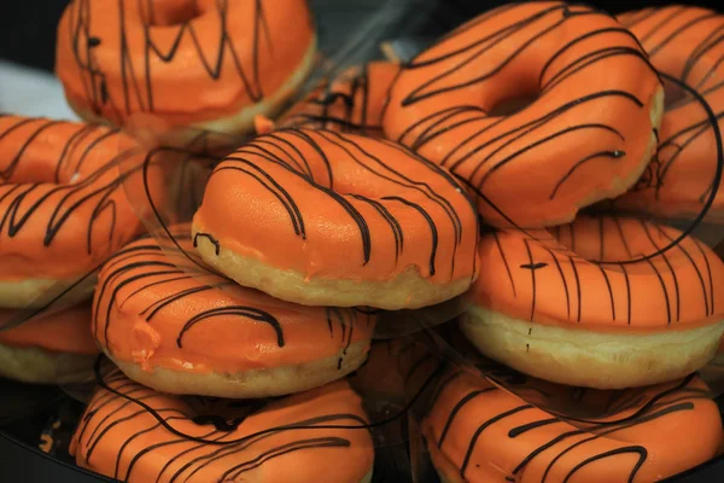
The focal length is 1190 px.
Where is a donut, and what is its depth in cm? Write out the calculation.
Position in the image: (338, 221)
Edges: (203, 202), (476, 240)
Apparent size = √((476 - 203)² + (240 - 202)²) = 276 px
True size ≈ 8.8 cm
Distance = focal length × true size / apparent size = 1190 × 8.8 / 276 = 37.9 cm
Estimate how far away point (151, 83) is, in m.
0.469
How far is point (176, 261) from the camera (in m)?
0.404
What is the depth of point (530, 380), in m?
0.413
